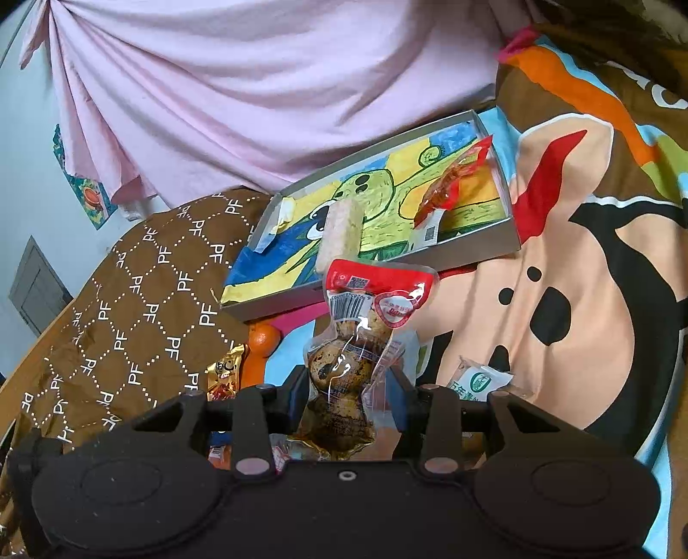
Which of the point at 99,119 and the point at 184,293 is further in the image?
the point at 99,119

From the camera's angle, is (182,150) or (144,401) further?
(182,150)

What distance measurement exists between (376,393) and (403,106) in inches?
18.28

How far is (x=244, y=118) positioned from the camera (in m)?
0.498

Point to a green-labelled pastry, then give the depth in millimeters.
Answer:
[483, 380], 184 millimeters

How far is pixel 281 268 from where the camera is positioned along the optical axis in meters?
0.432

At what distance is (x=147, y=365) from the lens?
15.66 inches

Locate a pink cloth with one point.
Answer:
[267,86]

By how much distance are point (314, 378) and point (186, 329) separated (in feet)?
1.190

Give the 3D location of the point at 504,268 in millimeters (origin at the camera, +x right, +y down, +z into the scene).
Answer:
(130, -24, 245)

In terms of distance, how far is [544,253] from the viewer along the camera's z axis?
0.233 metres

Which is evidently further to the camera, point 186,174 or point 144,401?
point 186,174

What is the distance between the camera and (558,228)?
212 millimetres

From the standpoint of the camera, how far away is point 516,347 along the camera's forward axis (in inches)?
7.95

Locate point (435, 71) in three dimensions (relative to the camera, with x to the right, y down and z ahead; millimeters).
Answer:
(139, -360, 407)

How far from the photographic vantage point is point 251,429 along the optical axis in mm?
70

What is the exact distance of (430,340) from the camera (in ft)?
0.880

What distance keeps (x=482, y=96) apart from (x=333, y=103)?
0.798ft

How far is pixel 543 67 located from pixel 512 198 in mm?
195
